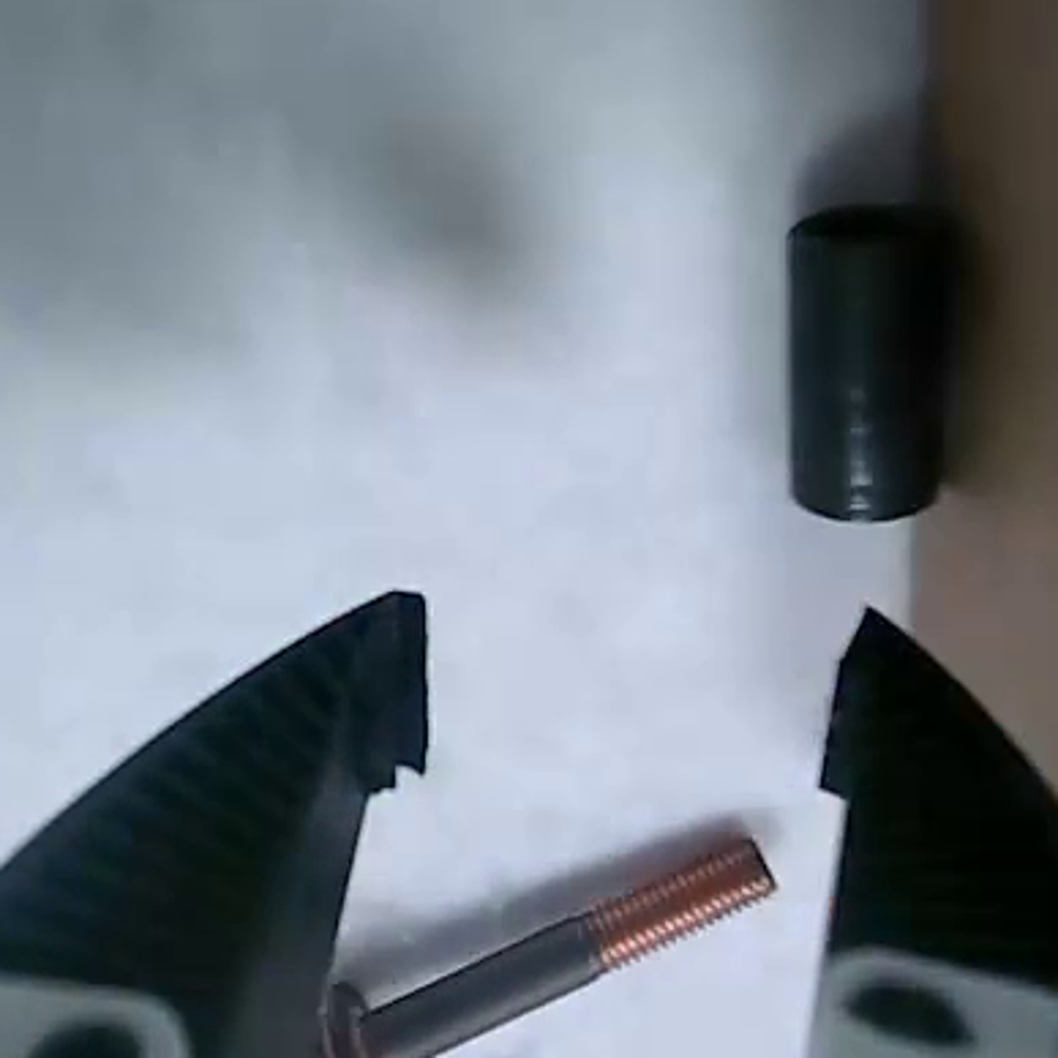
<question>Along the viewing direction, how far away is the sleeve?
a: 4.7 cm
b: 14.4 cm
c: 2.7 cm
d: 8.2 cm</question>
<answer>b: 14.4 cm</answer>
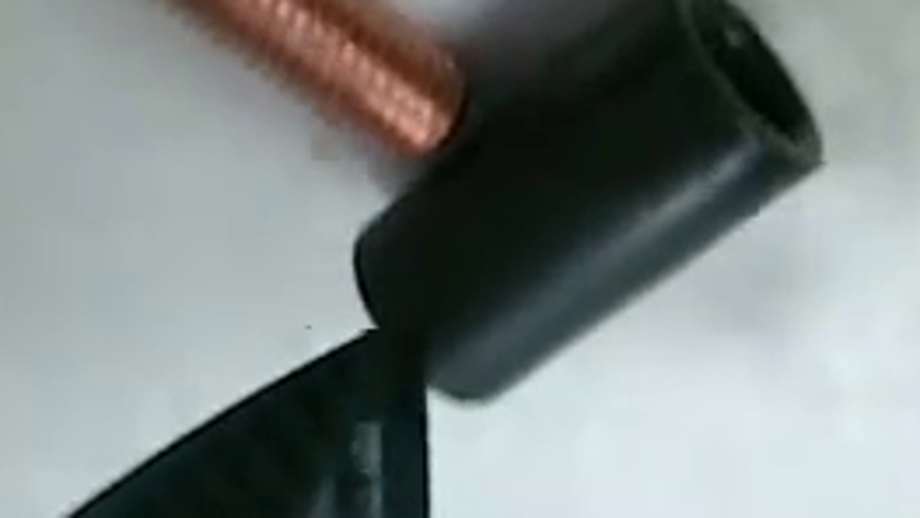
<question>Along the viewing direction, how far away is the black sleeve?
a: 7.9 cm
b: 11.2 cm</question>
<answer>b: 11.2 cm</answer>
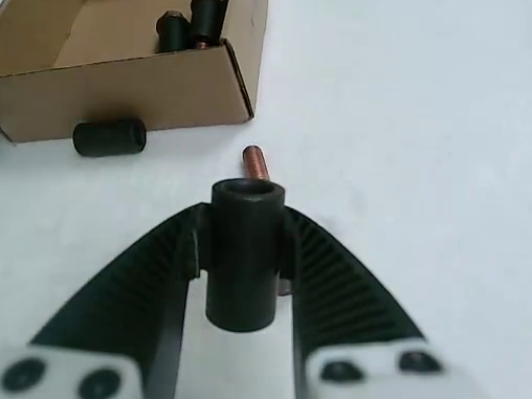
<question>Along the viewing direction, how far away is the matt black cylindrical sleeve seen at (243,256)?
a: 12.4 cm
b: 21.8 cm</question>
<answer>a: 12.4 cm</answer>
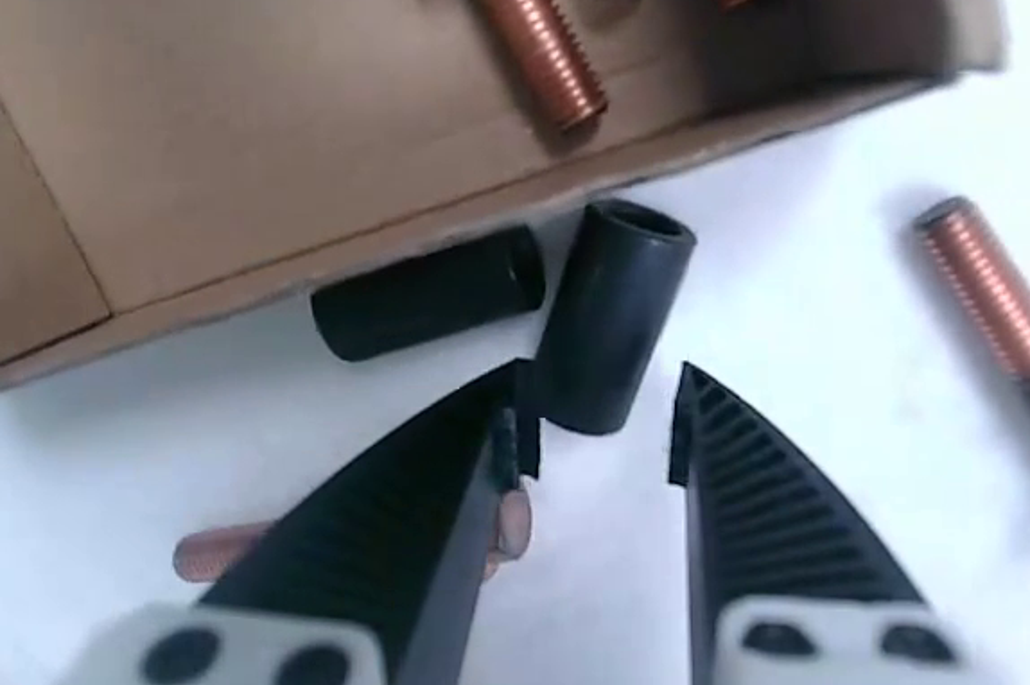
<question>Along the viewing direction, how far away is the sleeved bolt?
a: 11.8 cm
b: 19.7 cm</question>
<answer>a: 11.8 cm</answer>
